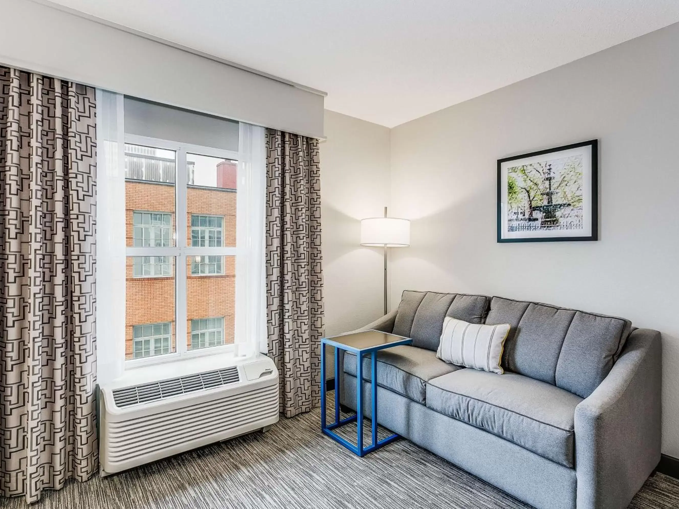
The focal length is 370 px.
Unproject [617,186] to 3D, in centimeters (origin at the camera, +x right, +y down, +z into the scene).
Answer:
(178, -44, 245)

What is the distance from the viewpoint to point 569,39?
7.69 feet

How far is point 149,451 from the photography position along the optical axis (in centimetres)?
214

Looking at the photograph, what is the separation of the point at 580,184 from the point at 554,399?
1.46 meters

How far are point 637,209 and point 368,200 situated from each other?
6.91ft

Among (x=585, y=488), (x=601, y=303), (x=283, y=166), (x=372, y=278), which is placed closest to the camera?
(x=585, y=488)

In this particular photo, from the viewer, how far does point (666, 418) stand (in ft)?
7.42

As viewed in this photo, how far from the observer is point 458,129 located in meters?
3.34

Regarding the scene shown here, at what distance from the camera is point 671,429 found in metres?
2.25

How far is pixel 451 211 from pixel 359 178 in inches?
37.0

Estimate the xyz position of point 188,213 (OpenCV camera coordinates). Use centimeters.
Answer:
(-110, -30, 266)

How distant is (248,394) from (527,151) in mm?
2728

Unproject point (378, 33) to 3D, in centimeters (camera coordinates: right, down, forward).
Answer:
(23, -133, 225)

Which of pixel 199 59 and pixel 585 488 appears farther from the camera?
pixel 199 59

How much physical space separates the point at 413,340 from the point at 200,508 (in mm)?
1885

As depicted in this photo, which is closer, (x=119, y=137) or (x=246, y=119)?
(x=119, y=137)

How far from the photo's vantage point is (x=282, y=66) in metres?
2.65

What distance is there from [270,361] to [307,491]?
94 cm

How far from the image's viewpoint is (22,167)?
1912 millimetres

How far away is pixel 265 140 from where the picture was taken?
2.88 metres

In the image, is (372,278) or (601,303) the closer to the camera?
(601,303)

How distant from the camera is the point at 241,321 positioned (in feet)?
9.27

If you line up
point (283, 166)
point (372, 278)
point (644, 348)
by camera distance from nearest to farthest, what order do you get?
1. point (644, 348)
2. point (283, 166)
3. point (372, 278)
